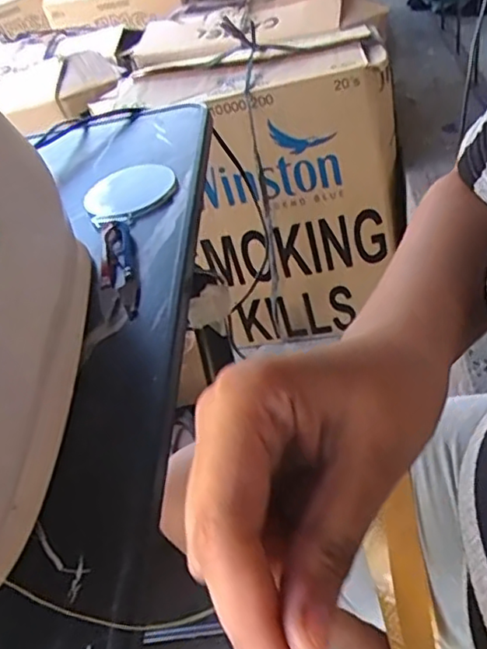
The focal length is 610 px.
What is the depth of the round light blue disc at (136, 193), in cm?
49.5
